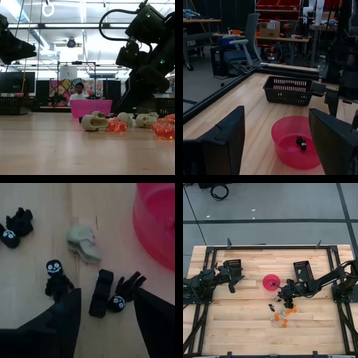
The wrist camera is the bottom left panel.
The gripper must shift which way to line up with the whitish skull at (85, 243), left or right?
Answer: Left.
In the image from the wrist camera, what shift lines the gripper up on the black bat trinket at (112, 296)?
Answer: 1 centimetre to the right, 1 centimetre down.
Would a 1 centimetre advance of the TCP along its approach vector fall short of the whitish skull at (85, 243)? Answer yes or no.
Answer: Yes.
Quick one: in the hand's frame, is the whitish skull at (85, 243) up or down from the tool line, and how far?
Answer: 3 centimetres up.
